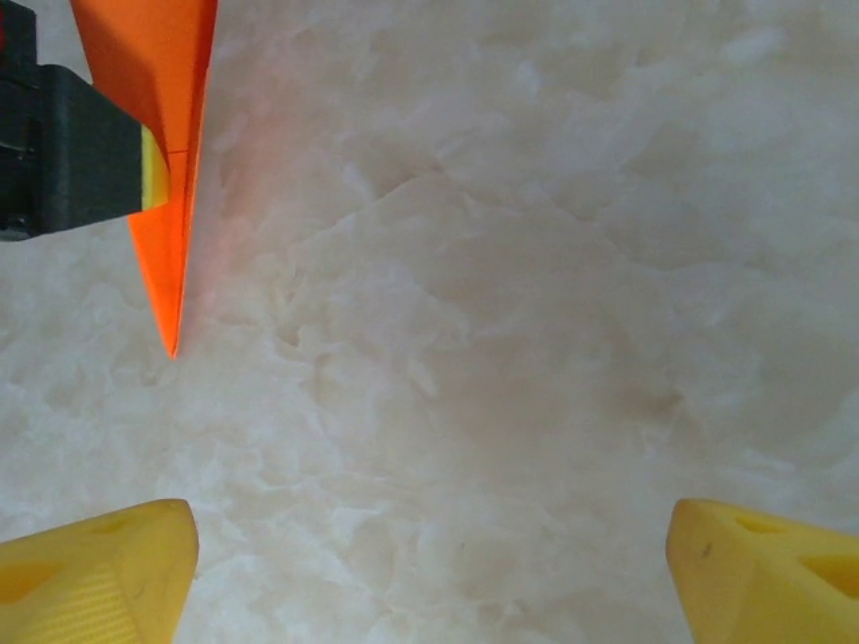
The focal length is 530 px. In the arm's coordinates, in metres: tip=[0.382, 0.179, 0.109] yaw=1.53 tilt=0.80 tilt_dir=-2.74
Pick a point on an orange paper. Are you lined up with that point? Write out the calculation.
Orange paper: at (148, 47)
Where the gripper would land, going straight down: (547, 497)
Error right in the image ≈ -0.152 m
Error up in the image ≈ 0.189 m
Image right, in the arm's axes = (cos(yaw), sin(yaw)) = (cos(1.53), sin(1.53)) = (0.041, 0.999)
Image up, in the arm's axes = (-sin(yaw), cos(yaw)) = (-0.999, 0.041)
Move = error right × image right + error up × image up = -0.152 × (0.041, 0.999) + 0.189 × (-0.999, 0.041) = (-0.195, -0.144) m
New position = tip + move = (0.382, 0.179) + (-0.195, -0.144) = (0.187, 0.035) m
Distance to move = √((-0.195)² + (-0.144)²) = 0.242 m
Lined up (within 0.02 m)? 0.242 ≥ 0.02, so no
